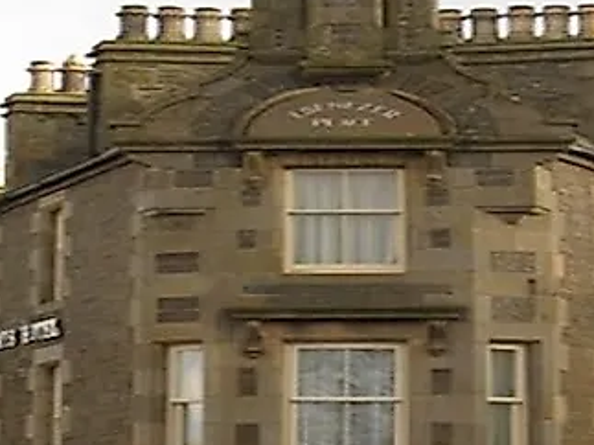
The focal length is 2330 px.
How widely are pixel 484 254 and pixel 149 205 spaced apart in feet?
16.5

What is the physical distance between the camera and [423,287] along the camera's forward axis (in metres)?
34.3

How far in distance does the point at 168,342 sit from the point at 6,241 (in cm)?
661

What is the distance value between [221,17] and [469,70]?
26.0 ft

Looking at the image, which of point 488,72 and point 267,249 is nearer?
point 267,249

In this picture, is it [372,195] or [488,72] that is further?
[488,72]

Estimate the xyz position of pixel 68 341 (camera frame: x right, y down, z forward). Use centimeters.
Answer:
(-361, 188, 3688)

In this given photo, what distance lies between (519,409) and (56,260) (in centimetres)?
843

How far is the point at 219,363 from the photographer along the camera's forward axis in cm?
3414

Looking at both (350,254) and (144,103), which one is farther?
(144,103)

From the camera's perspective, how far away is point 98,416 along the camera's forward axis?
35.8 metres

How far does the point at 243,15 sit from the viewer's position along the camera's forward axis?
42176 mm

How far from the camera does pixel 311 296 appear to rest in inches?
1348

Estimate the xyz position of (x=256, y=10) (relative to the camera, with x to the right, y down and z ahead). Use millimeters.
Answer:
(-616, -3244, 35795)

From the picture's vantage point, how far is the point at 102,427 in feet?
117

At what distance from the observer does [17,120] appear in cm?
4406

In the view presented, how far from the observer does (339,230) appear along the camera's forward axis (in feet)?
113

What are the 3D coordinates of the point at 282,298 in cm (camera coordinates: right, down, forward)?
(-22, 112, 3422)

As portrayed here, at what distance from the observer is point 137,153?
3484 cm

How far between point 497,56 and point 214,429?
36.4ft

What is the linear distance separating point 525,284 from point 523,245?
0.58 m
